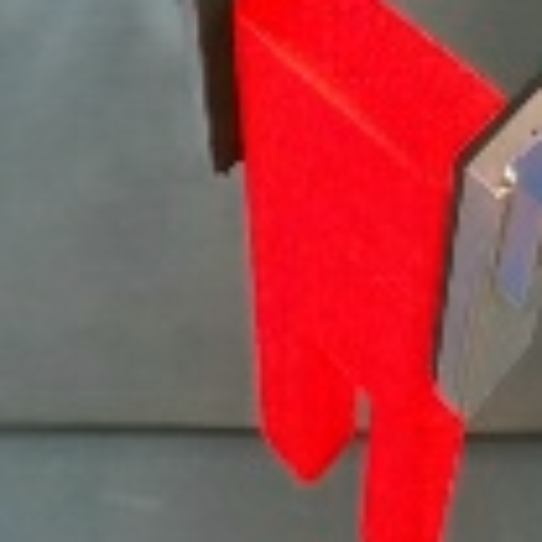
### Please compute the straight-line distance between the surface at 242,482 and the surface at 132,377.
Approximately 6.3 centimeters.

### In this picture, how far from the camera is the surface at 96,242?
Approximately 37.7 centimeters.

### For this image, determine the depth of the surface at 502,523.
Approximately 36.4 centimeters.

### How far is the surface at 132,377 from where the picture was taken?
Approximately 38.2 centimeters.

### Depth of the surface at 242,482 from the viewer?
Approximately 37.7 centimeters.

